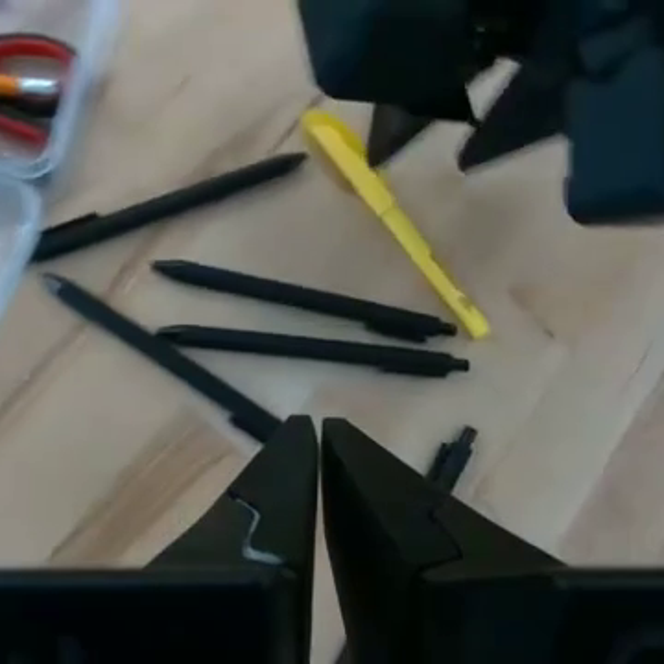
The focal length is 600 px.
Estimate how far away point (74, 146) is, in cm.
31.1
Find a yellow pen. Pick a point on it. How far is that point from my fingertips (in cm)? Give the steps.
Where the fingertips would meet: pixel (318, 443), depth: about 11.0 cm
Yellow pen: pixel (395, 220), depth: about 32.4 cm
Ahead = object depth - fingertip depth = 32.4 - 11.0 = 21.4 cm
Right of the fingertips: about 6.2 cm
Down from the fingertips: about -8.3 cm
Straight-line distance = sqrt(ahead^2 + right^2 + down^2) = sqrt(21.4^2 + 6.2^2 + (-8.3)^2) = 23.8 cm
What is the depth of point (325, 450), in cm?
9.5
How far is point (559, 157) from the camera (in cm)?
36.0
